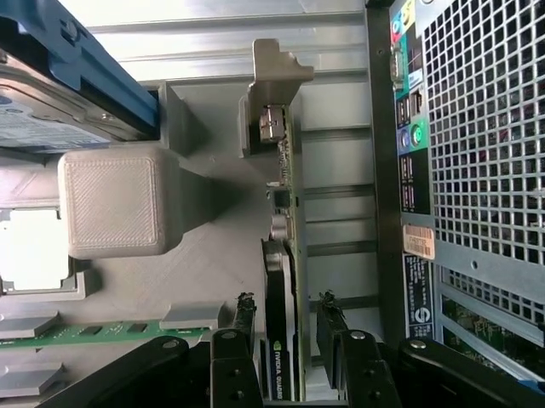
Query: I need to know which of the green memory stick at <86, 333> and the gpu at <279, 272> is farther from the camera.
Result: the green memory stick
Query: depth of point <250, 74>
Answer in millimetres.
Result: 230 mm
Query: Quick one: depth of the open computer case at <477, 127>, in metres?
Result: 0.140 m
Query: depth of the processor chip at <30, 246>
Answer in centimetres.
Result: 20.6 cm
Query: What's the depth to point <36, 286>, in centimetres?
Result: 20.8 cm
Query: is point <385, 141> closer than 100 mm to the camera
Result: no
